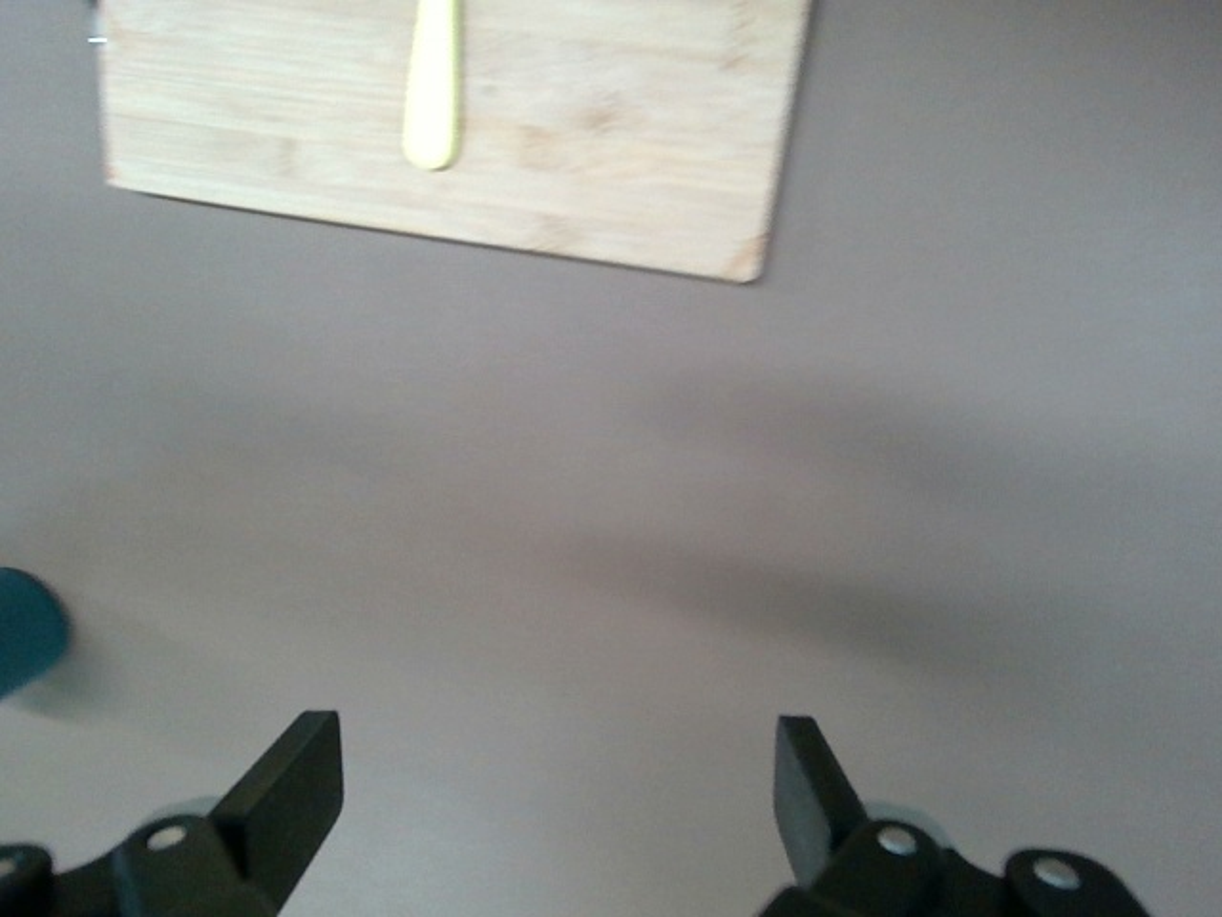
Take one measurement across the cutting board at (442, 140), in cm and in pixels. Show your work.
Actual size ≈ 33.9 cm
Edges: (105, 140), (783, 140)
Size in the image = 783 - 105 = 678 px
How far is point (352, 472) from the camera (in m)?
0.412
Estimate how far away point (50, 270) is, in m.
0.403
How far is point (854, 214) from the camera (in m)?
0.343
